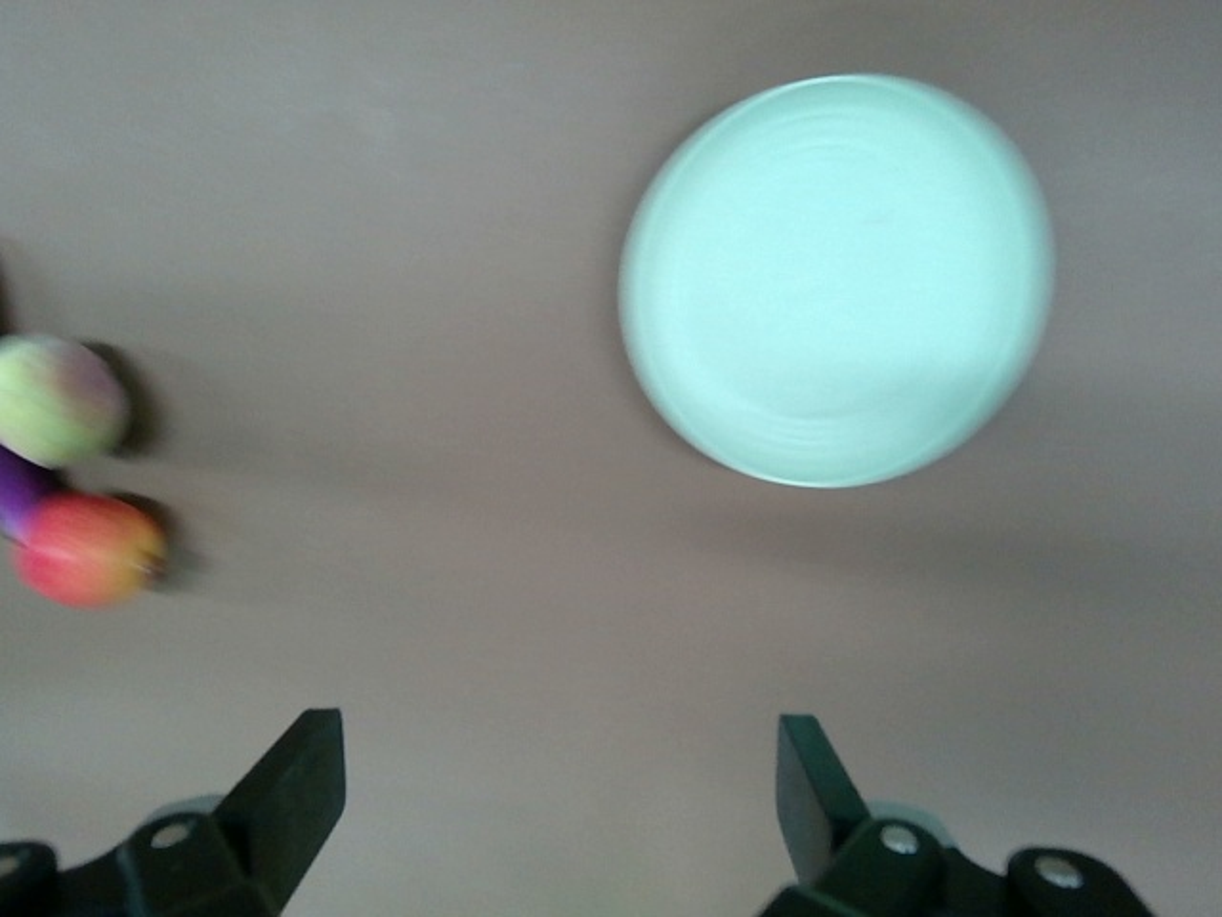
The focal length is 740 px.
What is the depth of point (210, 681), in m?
0.58
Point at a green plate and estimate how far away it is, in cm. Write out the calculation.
Position in the image: (837, 279)
Opposite edges: (619, 281), (1053, 281)
Size in the image = 1053 − 619 = 434 px
True size ≈ 24.8 cm
Distance = focal length × true size ÷ size in the image = 740 × 24.8 ÷ 434 = 42.3 cm
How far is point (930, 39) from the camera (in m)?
0.39
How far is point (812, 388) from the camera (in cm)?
44.7
